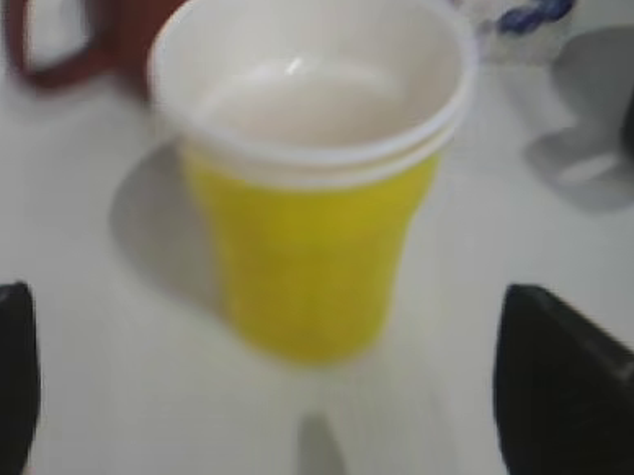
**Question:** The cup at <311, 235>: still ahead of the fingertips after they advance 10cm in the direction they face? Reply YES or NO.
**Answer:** NO

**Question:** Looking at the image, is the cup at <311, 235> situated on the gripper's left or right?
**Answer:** right

